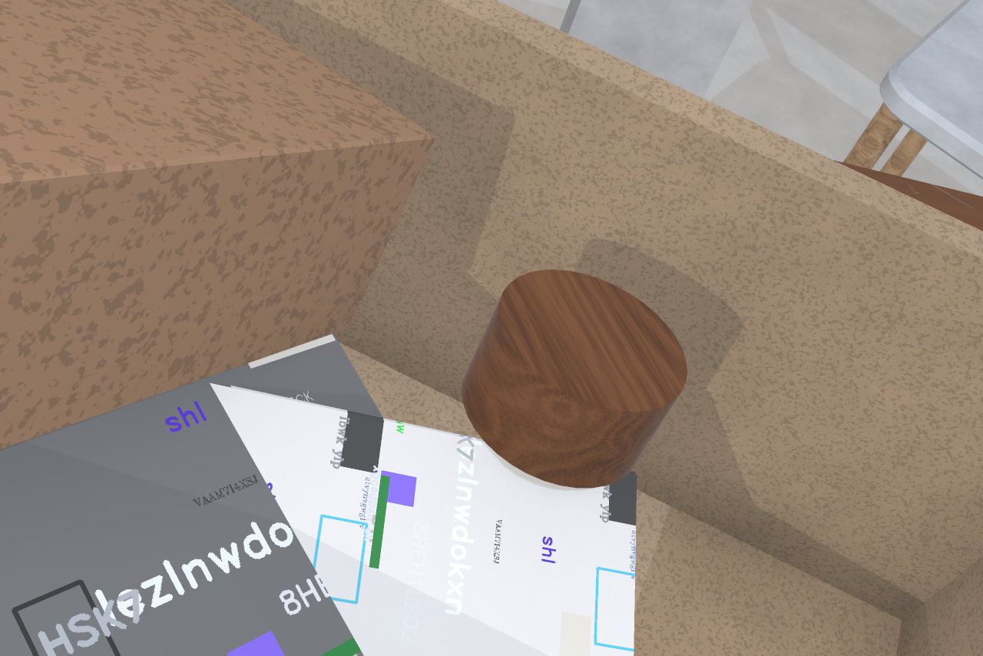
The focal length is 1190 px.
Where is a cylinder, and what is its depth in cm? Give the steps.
Pixel: (572, 378)
Edges: (483, 335), (661, 424)
Apparent size = sqrt((661 - 483)**2 + (424 - 335)**2) = 199 px
Real size ~ 5.1 cm
Distance = focal length * real size / apparent size = 1190 * 5.1 / 199 = 30.5 cm
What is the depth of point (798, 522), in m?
0.437
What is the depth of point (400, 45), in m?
0.354
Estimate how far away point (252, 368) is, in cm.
30.2
